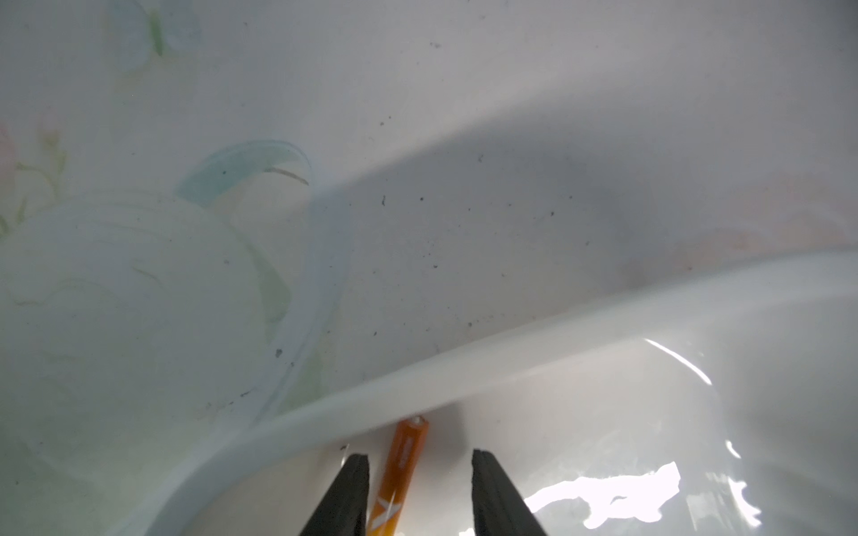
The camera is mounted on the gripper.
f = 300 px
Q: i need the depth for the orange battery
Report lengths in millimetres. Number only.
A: 104
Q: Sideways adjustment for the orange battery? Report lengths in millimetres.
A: left by 3
